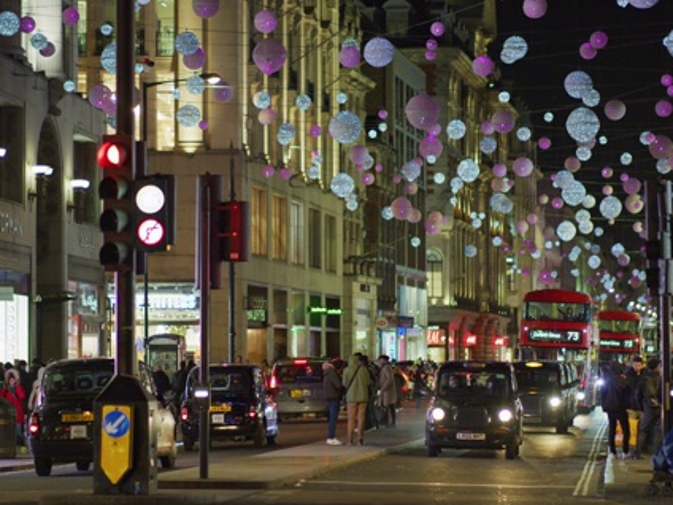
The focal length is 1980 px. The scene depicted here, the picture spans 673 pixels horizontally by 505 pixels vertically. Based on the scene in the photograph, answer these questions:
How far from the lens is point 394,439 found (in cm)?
4169

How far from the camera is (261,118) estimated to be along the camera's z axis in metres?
51.8

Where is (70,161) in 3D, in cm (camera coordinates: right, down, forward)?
(-764, -262, 5674)

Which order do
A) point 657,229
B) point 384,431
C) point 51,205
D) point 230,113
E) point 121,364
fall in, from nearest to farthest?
point 121,364
point 657,229
point 384,431
point 51,205
point 230,113

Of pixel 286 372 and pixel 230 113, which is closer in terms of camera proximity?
pixel 286 372

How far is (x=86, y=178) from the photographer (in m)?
60.1

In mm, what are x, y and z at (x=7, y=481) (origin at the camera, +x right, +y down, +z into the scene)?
(-4676, 3256, 28052)

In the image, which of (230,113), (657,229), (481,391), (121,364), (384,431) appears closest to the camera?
(121,364)

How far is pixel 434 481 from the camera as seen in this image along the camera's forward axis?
27.8 meters

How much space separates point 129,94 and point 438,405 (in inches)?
562

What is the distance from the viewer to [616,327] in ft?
249

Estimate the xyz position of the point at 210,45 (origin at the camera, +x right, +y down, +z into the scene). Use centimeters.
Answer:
(-442, -726, 6923)

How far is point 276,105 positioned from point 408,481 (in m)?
48.5

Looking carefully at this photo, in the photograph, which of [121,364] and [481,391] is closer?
[121,364]

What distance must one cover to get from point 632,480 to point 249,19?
4518 cm

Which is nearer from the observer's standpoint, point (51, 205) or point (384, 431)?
point (384, 431)

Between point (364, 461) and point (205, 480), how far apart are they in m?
8.26

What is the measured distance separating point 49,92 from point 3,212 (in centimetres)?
503

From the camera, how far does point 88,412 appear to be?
2883 cm

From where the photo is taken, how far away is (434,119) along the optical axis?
40016mm

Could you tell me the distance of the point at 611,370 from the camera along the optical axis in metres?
34.9

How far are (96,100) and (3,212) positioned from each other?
7582 millimetres

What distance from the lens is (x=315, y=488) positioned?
85.4 feet
